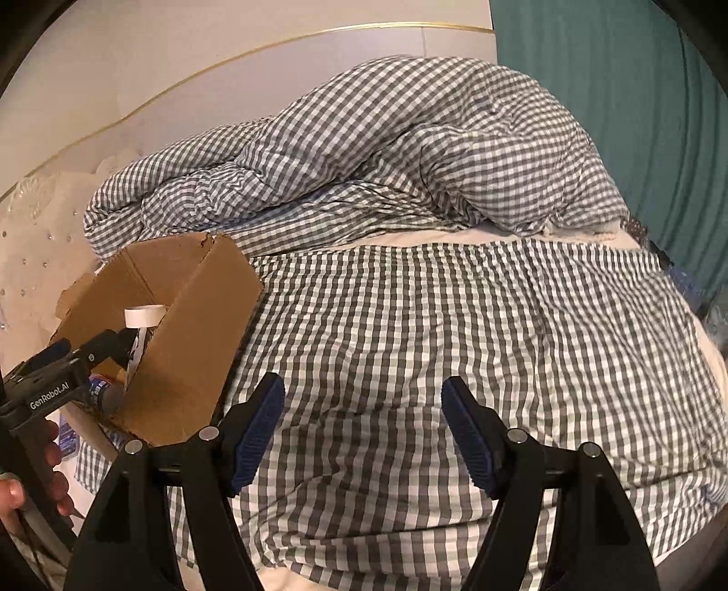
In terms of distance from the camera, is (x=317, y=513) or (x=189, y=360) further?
(x=189, y=360)

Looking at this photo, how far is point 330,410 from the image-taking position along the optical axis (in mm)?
294

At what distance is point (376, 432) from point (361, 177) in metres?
0.438

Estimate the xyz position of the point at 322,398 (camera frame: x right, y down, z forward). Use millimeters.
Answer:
(-48, 108, 306)

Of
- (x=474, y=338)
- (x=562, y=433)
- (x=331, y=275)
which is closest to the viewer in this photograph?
(x=562, y=433)

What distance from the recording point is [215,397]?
273 millimetres

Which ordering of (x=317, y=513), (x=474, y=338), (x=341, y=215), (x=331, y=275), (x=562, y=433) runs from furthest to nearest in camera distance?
1. (x=341, y=215)
2. (x=331, y=275)
3. (x=474, y=338)
4. (x=562, y=433)
5. (x=317, y=513)

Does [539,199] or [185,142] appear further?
[185,142]

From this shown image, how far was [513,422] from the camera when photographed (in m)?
0.248

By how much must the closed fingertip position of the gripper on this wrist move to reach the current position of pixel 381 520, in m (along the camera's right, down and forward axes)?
(0.014, 0.150, 0.059)

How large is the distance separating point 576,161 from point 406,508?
63.2 cm

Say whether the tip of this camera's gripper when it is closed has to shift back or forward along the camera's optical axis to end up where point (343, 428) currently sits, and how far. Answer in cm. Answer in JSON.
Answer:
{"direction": "forward", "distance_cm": 14.4}

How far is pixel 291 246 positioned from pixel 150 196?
40.0cm

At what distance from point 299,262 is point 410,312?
9.01 inches

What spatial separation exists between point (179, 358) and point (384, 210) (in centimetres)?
43.6

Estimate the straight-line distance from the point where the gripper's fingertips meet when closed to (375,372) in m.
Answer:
0.198

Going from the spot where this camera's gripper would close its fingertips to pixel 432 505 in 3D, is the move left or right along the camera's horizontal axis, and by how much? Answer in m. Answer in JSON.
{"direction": "right", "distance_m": 0.059}

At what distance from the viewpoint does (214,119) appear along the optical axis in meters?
1.071

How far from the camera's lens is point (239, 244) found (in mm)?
522

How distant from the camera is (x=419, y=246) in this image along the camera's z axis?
0.496 metres

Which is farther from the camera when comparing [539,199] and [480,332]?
[539,199]

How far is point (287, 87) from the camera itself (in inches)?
38.87

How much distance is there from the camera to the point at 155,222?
0.513 meters

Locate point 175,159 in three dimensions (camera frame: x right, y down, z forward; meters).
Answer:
(-0.417, -0.320, 0.455)

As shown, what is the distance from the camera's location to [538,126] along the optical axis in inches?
14.42

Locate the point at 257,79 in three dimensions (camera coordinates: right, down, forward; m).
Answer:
(-0.507, -1.071, 0.938)

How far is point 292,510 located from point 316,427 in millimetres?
98
